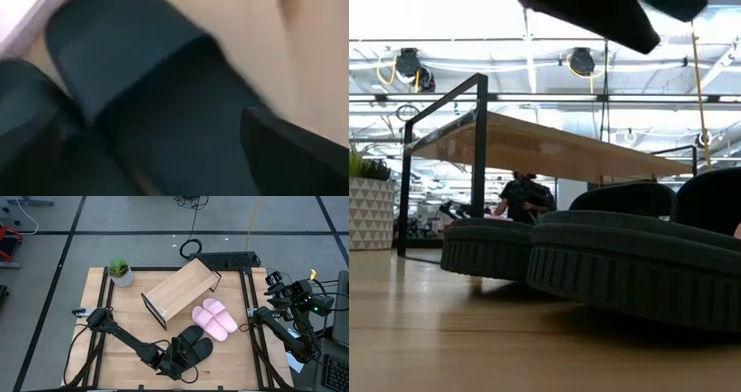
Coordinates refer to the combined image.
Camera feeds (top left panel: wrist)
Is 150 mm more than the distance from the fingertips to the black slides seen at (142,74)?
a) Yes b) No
a
